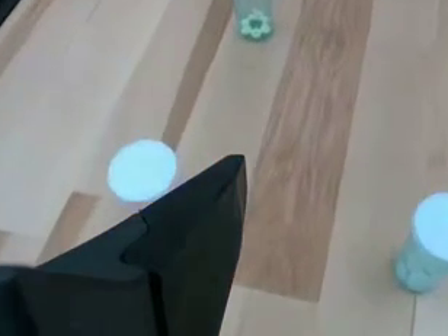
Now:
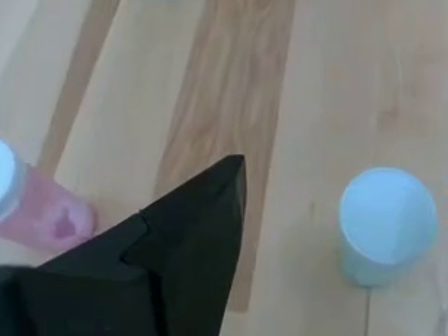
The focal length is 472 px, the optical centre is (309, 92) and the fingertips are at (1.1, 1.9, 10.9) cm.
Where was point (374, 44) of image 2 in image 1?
[426, 99]
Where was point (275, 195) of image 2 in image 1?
[343, 213]
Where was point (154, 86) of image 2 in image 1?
[248, 114]
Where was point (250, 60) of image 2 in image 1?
[326, 100]
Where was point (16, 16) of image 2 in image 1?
[135, 47]
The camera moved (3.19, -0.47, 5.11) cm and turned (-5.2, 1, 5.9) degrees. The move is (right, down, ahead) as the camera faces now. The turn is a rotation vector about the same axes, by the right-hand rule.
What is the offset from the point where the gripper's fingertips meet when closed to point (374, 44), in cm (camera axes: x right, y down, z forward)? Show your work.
Same point in image 1: (426, 99)
Lens distortion: small
Corrected for the turn = (426, 99) rotated by (5.2, -1, -5.9) degrees = (416, 45)
Parallax in x = 416 - 374 = 42 px
Pixels from centre = 416 - 309 = 107 px
Depth = (focal length * move right - pixels from centre * move ahead) / parallax = (472 * 3.19 - 107 * 5.11) / 42 = (1505.68 - 546.77) / 42 = 958.91 / 42 = 22.8 cm
Right of the camera = (x - centre x) * depth / focal length = (374 - 309) * 22.8 / 472 = 3.1 cm
Down from the camera = (y - centre y) * depth / focal length = (44 - 92) * 22.8 / 472 = -2.3 cm
Offset = (right, down, depth) - fingertips = (3.1, -2.3, 22.8) - (1.1, 1.9, 10.9) = (2.0, -4.2, 11.9) cm
Is that point where the fingertips would close? no
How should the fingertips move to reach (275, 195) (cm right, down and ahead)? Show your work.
Same point in image 1: (343, 213)
Lens distortion: small
Corrected for the turn = (343, 213) rotated by (5.2, -1, -5.9) degrees = (344, 165)
Parallax in x = 344 - 275 = 69 px
Pixels from centre = 344 - 309 = 35 px
Depth = (focal length * move right - pixels from centre * move ahead) / parallax = (472 * 3.19 - 35 * 5.11) / 69 = (1505.68 - 178.85) / 69 = 1326.83 / 69 = 19.2 cm
Right of the camera = (x - centre x) * depth / focal length = (275 - 309) * 19.2 / 472 = -1.4 cm
Down from the camera = (y - centre y) * depth / focal length = (195 - 92) * 19.2 / 472 = 4.2 cm
Offset = (right, down, depth) - fingertips = (-1.4, 4.2, 19.2) - (1.1, 1.9, 10.9) = (-2.5, 2.3, 8.3) cm
Is that point where the fingertips would close? no
